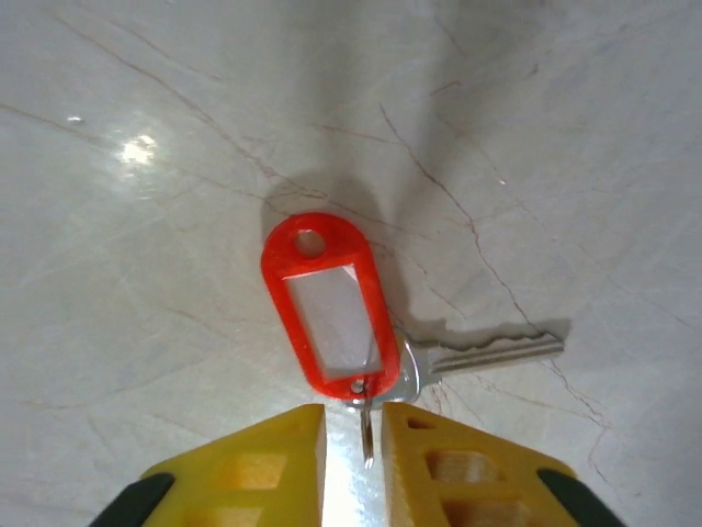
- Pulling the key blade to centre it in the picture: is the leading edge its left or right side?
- left
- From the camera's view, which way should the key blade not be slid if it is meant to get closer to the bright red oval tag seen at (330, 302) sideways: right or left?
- right
